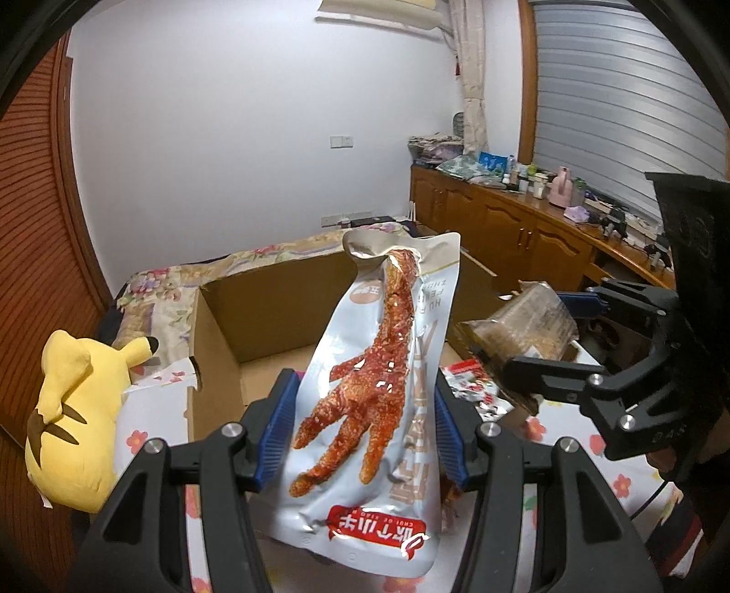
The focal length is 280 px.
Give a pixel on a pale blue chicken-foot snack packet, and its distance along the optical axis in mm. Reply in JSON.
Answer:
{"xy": [370, 402], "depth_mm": 105}

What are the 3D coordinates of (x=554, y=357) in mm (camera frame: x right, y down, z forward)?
(104, 30, 124)

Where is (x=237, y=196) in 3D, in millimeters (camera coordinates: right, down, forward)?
(-862, -735, 1698)

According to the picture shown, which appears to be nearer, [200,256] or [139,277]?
[139,277]

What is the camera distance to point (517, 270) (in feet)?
4.684

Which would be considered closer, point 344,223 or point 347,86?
point 347,86

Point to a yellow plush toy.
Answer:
(73, 411)

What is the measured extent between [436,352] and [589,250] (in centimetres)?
133.3

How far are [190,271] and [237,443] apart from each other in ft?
4.141

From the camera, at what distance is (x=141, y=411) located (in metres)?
0.258

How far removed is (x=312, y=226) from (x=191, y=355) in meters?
2.014

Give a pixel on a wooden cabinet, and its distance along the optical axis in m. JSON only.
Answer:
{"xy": [502, 224], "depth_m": 1.435}

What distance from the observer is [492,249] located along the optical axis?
157.1 centimetres

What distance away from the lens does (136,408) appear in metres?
0.260

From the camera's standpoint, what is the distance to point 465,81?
146.8 centimetres

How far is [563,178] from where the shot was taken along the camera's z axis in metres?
1.150

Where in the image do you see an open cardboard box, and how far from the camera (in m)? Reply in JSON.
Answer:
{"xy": [274, 301], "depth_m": 0.314}

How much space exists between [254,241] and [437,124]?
176.8cm

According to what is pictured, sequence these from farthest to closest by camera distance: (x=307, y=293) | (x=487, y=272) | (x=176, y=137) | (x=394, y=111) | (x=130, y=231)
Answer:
(x=394, y=111), (x=130, y=231), (x=176, y=137), (x=307, y=293), (x=487, y=272)

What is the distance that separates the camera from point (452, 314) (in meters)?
0.359

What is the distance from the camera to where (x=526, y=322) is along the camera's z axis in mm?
133
